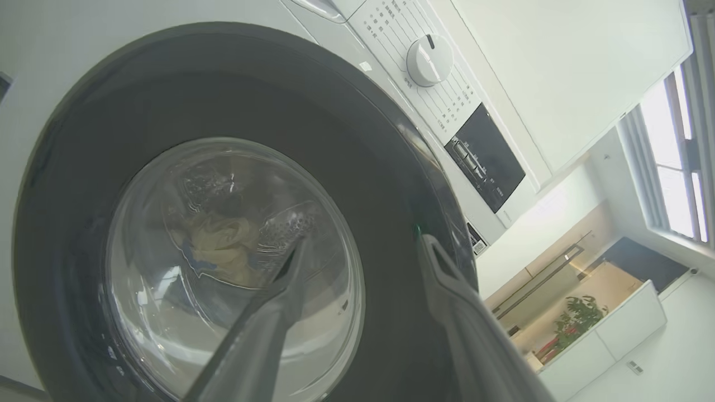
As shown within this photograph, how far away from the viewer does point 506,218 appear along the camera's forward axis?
1.313 feet
